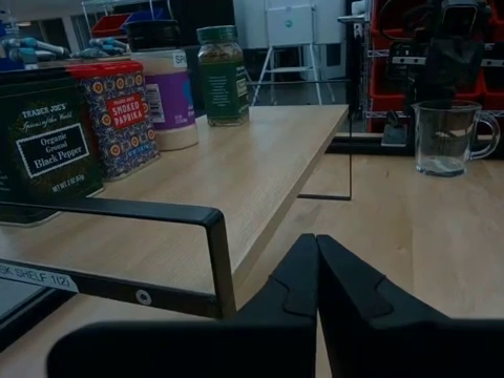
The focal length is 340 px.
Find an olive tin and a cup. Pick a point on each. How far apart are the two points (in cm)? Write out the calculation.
Olive tin: at (24, 142), depth ≈ 18.5 cm
Cup: at (442, 137), depth ≈ 56.8 cm
Gap across the image ≈ 41.1 cm
Depth gap = 56.8 - 18.5 = 38.3 cm
Straight-line distance = sqrt(gap across the image^2 + depth gap^2) = sqrt(41.1^2 + 38.3^2) = 56.2 cm
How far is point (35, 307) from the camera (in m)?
0.34
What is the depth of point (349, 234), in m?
0.45
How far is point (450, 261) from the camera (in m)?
0.38
